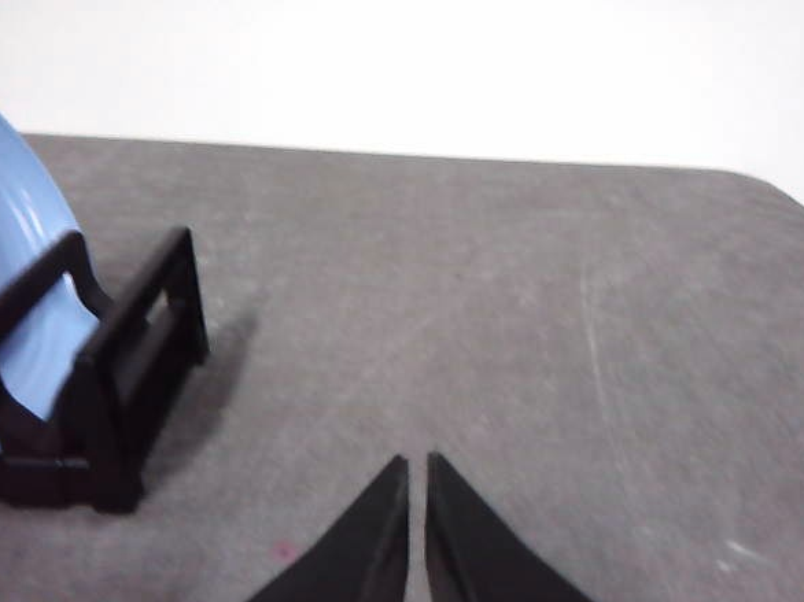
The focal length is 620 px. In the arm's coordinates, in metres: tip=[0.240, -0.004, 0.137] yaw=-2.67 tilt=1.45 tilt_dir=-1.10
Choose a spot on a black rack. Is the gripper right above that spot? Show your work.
Black rack: pixel (83, 455)
Going straight down, the gripper lands: below the picture
Offset right in the picture ≈ -0.139 m
Offset up in the picture ≈ 0.109 m
Picture right, in the arm's axes = (cos(yaw), sin(yaw)) = (cos(-2.67), sin(-2.67)) = (-0.891, -0.454)
Picture up, in the arm's axes = (-sin(yaw), cos(yaw)) = (0.454, -0.891)
Move = offset right × picture right + offset up × picture up = -0.139 × (-0.891, -0.454) + 0.109 × (0.454, -0.891) = (0.173, -0.034) m
Goal = tip + move = (0.240, -0.004) + (0.173, -0.034) = (0.413, -0.038) m
Length of the move = √(0.173² + (-0.034)²) = 0.176 m
Lined up (within 0.02 m)? 0.176 ≥ 0.02, so no
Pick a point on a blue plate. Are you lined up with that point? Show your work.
Blue plate: pixel (18, 215)
Going straight down, the gripper lands: below the picture
Offset right in the picture ≈ -0.208 m
Offset up in the picture ≈ 0.219 m
Picture right, in the arm's axes = (cos(yaw), sin(yaw)) = (cos(-2.67), sin(-2.67)) = (-0.891, -0.454)
Picture up, in the arm's axes = (-sin(yaw), cos(yaw)) = (0.454, -0.891)
Move = offset right × picture right + offset up × picture up = -0.208 × (-0.891, -0.454) + 0.219 × (0.454, -0.891) = (0.285, -0.101) m
Goal = tip + move = (0.240, -0.004) + (0.285, -0.101) = (0.525, -0.105) m
Length of the move = √(0.285² + (-0.101)²) = 0.302 m
Lined up (within 0.02 m)? 0.302 ≥ 0.02, so no
